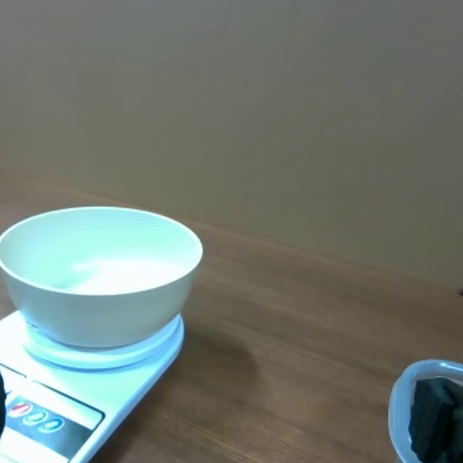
Input: Distance between end-effector fingertips and the small white digital scale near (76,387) (mm)? Return JSON.
Output: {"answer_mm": 258}
